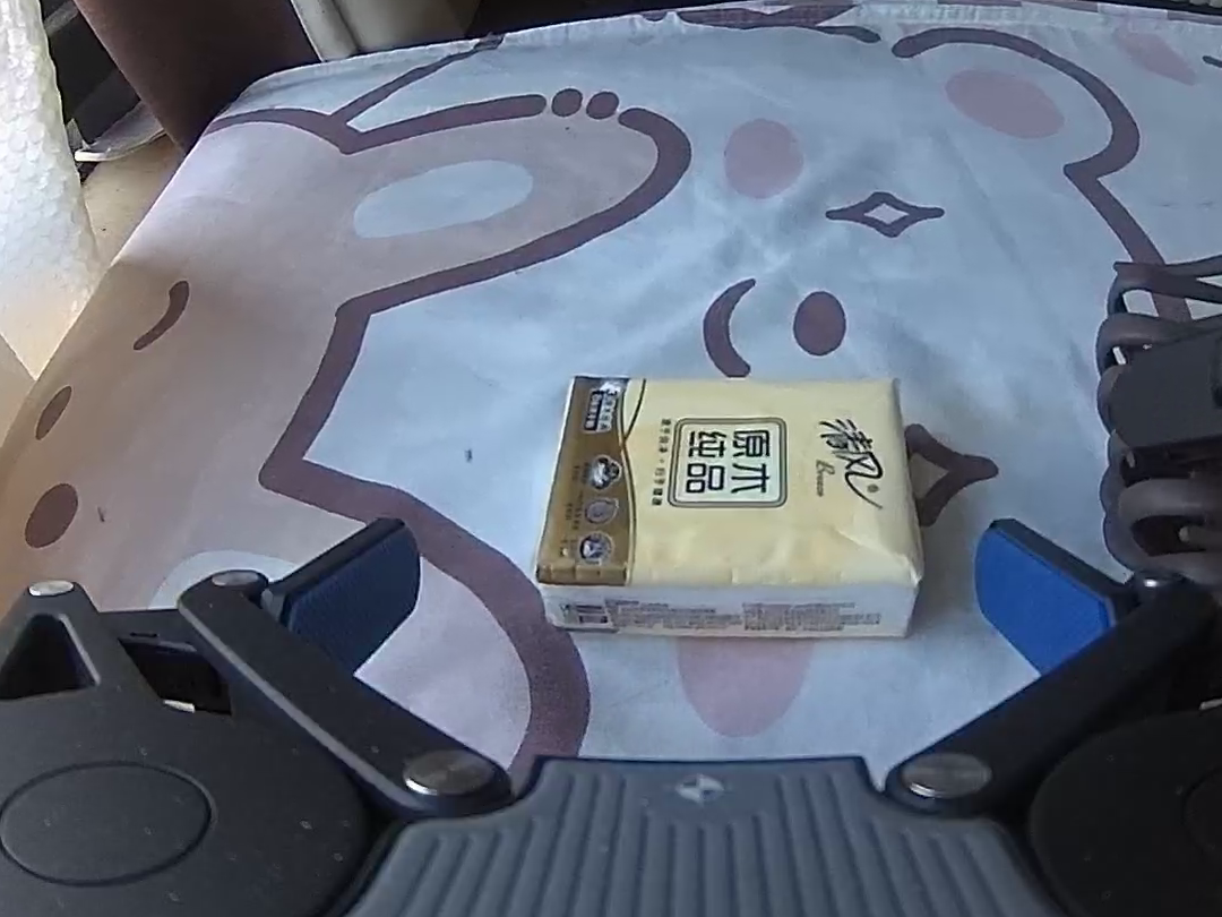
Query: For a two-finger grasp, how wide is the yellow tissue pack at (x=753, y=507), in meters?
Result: 0.072m
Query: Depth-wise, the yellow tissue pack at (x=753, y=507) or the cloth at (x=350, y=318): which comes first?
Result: the yellow tissue pack
